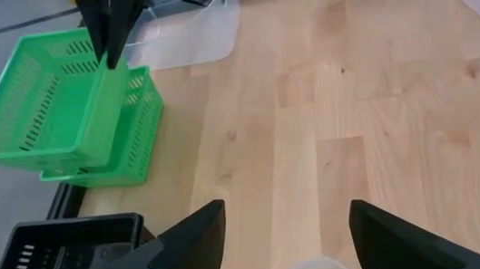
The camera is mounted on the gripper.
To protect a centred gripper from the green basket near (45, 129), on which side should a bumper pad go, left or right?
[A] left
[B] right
A

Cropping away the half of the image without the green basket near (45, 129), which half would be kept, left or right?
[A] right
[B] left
B

